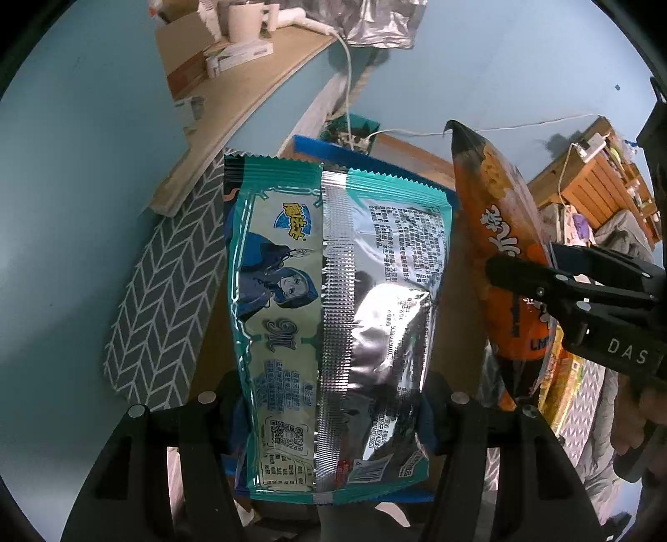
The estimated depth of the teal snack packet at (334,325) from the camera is 8 centimeters.
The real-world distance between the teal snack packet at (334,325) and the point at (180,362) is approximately 26 centimeters.
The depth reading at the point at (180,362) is 25 centimeters.
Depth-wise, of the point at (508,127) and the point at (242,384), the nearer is the point at (242,384).
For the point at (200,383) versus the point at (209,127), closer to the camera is the point at (200,383).
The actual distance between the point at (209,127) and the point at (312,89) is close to 57 centimeters.
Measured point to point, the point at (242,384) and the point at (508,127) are 144 centimeters apart.
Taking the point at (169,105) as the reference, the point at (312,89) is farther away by 48 centimeters.
